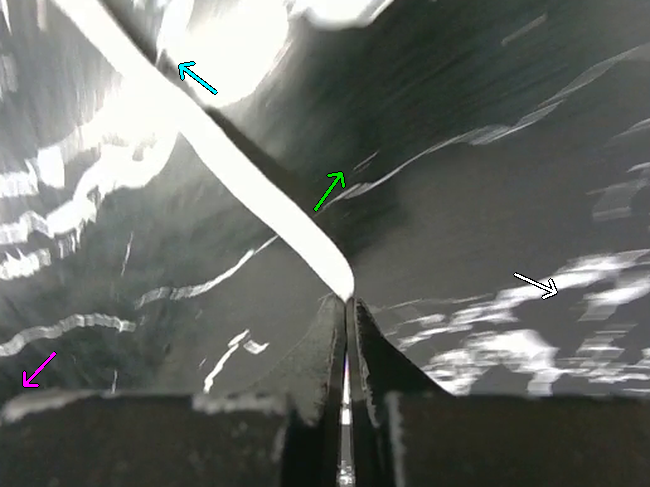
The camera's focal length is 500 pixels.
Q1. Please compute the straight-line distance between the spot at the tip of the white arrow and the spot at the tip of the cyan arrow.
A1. 138 millimeters

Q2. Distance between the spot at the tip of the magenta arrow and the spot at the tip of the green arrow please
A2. 142 millimeters

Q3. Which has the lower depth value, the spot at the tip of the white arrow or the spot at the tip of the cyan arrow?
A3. the spot at the tip of the cyan arrow

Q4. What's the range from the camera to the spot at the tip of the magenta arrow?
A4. 186 millimeters

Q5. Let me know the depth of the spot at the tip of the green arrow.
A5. 146 millimeters

